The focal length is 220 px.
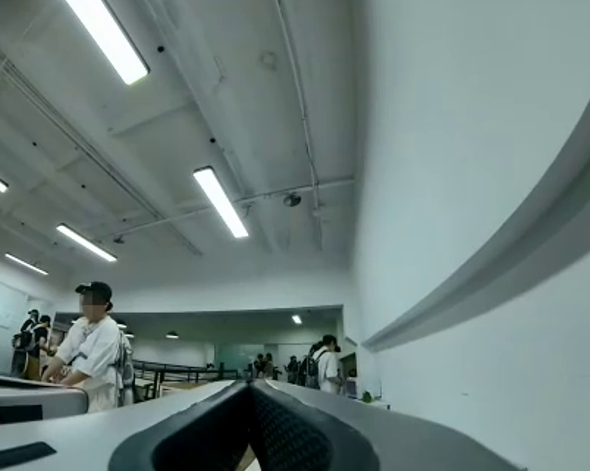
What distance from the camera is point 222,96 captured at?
1.83 meters

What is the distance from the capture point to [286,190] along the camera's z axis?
2485mm

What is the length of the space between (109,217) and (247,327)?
3.98 m

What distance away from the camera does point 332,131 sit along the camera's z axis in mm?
2078

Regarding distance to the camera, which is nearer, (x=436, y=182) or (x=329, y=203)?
(x=436, y=182)

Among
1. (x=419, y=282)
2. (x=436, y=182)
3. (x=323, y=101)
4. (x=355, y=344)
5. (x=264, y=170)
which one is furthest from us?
(x=355, y=344)

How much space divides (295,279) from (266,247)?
0.84m

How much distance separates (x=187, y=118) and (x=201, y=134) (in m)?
0.23

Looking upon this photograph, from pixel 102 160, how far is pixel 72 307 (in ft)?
15.94

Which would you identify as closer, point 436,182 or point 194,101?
point 436,182

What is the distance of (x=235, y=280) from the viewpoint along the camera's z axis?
3.80m

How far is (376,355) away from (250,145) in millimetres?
2998

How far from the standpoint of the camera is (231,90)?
179.6cm

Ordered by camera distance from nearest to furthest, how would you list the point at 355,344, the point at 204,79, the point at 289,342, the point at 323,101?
the point at 204,79
the point at 323,101
the point at 355,344
the point at 289,342

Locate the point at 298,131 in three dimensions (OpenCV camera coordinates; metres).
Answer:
(0.057, -1.057, 2.214)

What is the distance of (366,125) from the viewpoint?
5.638 feet

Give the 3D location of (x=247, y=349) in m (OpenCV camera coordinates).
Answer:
(-1.108, 2.784, 4.852)

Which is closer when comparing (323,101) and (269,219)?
(323,101)

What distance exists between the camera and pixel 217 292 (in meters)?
3.73

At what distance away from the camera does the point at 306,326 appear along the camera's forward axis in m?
5.06

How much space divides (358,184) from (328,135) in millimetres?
582

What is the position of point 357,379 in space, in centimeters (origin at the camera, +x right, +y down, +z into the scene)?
(81.1, 169.0, 233.8)

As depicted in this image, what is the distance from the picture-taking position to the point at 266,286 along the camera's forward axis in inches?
144.56
